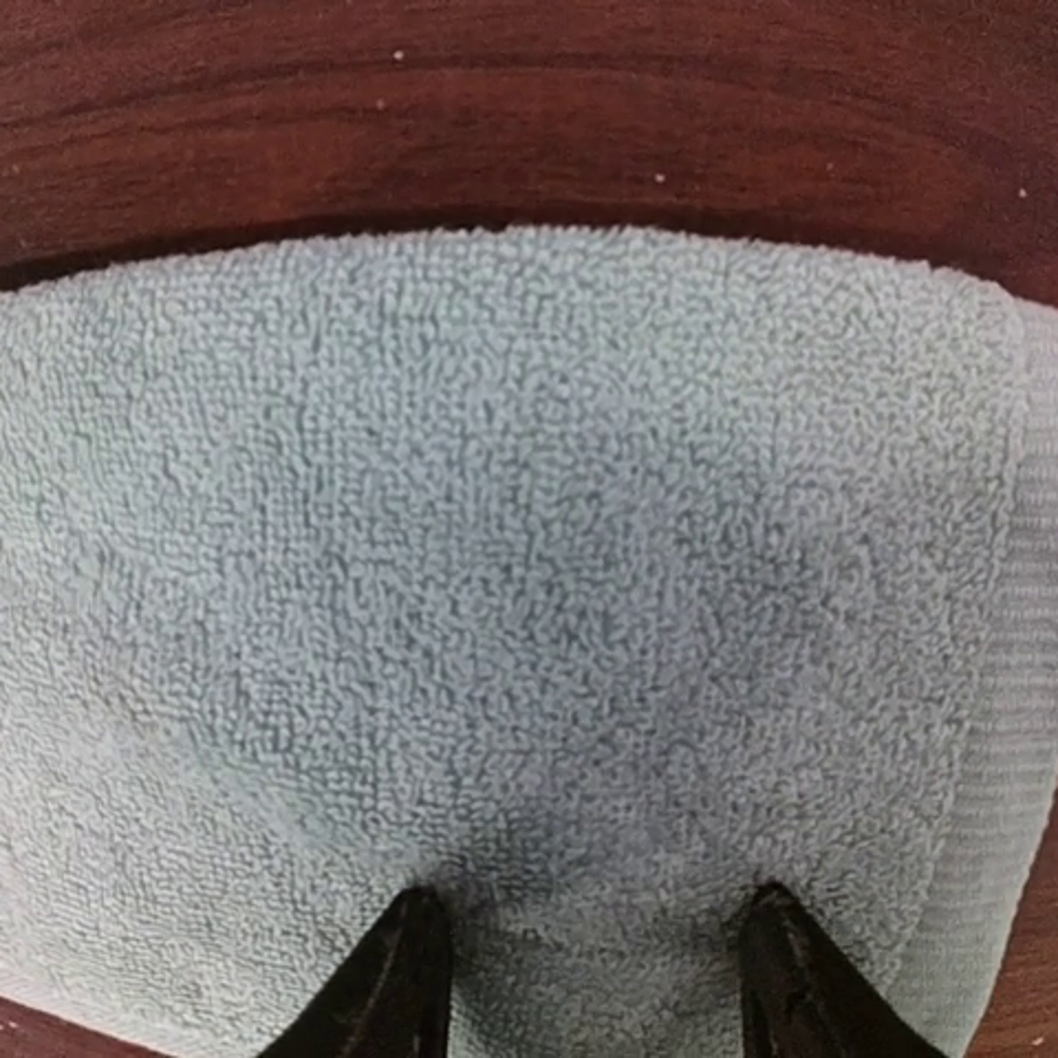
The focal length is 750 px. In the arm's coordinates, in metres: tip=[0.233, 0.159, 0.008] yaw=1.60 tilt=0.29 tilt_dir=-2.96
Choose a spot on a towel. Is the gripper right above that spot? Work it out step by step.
Towel: pixel (578, 583)
Going straight down, the gripper lands at: (594, 924)
Gap right in the picture: about -0.001 m
Gap up in the picture: about 0.049 m
Picture right, in the arm's axes = (cos(yaw), sin(yaw)) = (cos(1.60), sin(1.60)) = (-0.029, 1.000)
Picture up, in the arm's axes = (-sin(yaw), cos(yaw)) = (-1.000, -0.029)
Move = gap right * picture right + gap up * picture up = -0.001 * (-0.029, 1.000) + 0.049 * (-1.000, -0.029) = (-0.049, -0.002) m
Goal = tip + move = (0.233, 0.159) + (-0.049, -0.002) = (0.184, 0.157) m
Distance to move = sqrt((-0.049)^2 + (-0.002)^2) = 0.049 m
Lined up (within 0.02 m)? 0.049 >= 0.02, so no
